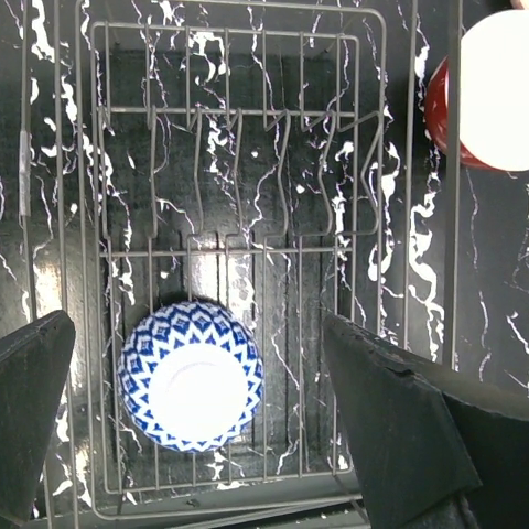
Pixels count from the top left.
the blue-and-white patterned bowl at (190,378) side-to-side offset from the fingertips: 0.9 cm to the left
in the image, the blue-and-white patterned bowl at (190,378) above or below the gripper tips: below
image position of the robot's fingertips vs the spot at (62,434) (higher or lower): higher
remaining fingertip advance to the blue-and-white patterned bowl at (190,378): 4.8 cm
